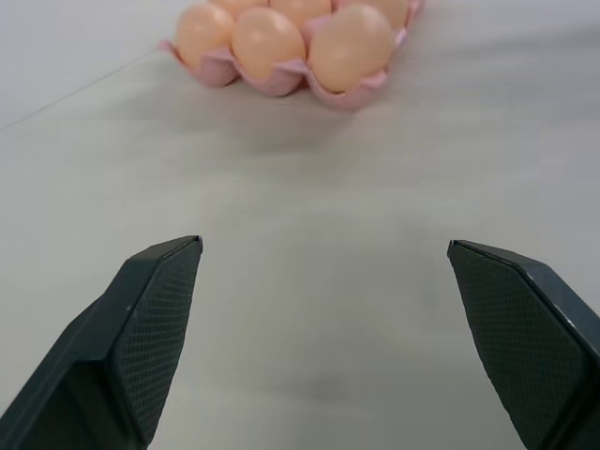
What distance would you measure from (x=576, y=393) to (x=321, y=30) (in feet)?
0.630

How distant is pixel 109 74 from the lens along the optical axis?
28.7 cm

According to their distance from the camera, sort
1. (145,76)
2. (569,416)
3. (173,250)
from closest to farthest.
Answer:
(569,416), (173,250), (145,76)

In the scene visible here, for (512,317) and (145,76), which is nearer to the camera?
(512,317)

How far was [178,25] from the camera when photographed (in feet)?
0.673

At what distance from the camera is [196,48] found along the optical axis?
0.202 meters

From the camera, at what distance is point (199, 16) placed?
0.199 meters

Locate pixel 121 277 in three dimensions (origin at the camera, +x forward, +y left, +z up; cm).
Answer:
(7.0, 3.4, -1.0)

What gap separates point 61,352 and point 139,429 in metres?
0.020

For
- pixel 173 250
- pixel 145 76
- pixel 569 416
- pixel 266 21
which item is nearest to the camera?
pixel 569 416

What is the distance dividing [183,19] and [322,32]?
0.257 feet

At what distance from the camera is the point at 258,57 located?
190 millimetres

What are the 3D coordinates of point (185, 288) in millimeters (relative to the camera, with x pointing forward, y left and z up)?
(89, 28, -15)

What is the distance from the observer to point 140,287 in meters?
0.067

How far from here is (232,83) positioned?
246 millimetres

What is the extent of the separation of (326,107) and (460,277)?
0.155m

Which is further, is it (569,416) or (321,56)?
(321,56)

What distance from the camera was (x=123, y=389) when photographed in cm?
5.9

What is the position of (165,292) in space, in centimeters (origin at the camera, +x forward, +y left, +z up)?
(7.5, 2.7, -1.4)

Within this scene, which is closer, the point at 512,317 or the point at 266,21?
the point at 512,317

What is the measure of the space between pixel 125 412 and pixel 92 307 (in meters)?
0.018

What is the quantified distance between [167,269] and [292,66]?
151 mm

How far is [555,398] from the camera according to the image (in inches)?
2.44
